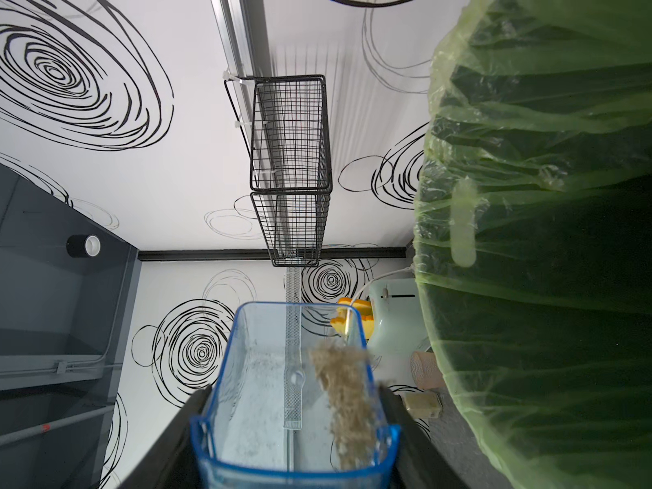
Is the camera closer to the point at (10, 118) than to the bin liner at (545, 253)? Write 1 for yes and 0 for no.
0
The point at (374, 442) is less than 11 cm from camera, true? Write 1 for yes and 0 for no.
1
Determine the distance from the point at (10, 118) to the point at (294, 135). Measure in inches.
18.1 in.
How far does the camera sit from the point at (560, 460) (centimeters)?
12.7 cm.
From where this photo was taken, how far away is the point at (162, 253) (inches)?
36.7 in.
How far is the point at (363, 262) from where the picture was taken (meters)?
0.994 m.
